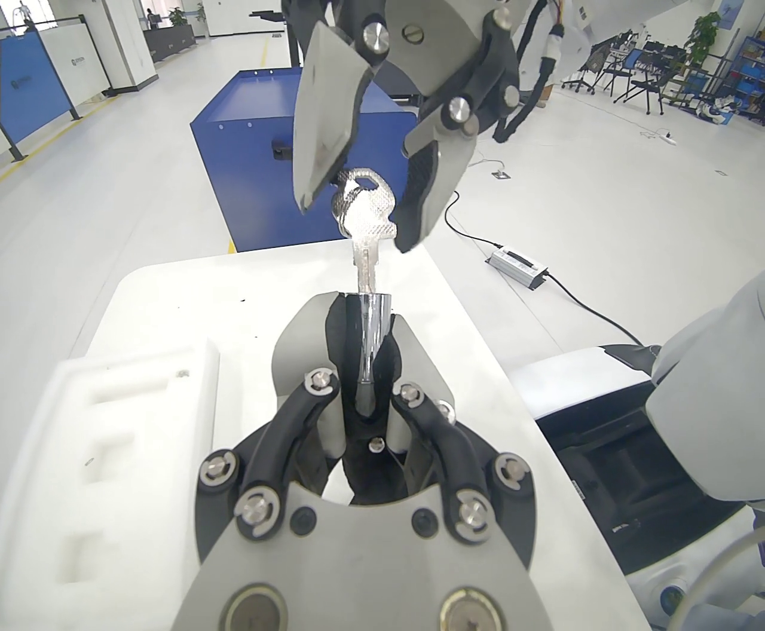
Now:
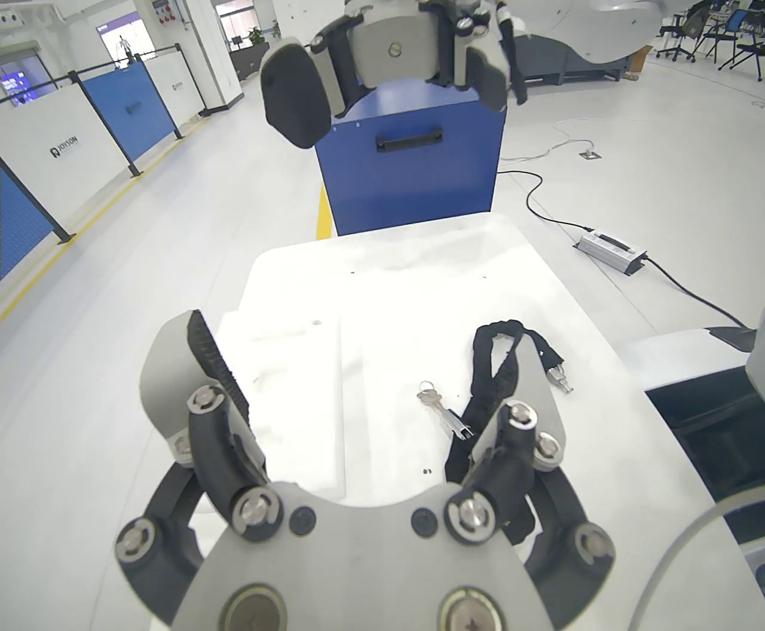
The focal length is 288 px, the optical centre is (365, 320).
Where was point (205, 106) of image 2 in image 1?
[111, 85]
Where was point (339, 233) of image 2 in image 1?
[238, 249]
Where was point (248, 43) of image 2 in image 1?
[168, 23]
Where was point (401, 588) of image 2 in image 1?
on the gripper
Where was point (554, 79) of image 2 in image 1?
hidden
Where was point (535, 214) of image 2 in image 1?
[453, 229]
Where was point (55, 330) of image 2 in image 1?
out of view
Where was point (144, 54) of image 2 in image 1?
[42, 23]
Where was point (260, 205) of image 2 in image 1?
[165, 202]
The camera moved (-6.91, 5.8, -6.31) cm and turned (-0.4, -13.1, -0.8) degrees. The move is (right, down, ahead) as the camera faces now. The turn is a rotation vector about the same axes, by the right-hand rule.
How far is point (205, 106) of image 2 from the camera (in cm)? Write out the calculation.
Same point in image 1: (111, 85)
Lens distortion: too large to triangulate
Depth ≈ 494.4 cm
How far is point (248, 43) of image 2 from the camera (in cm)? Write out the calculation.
Same point in image 1: (168, 23)
Lens distortion: too large to triangulate
Depth ≈ 532.3 cm
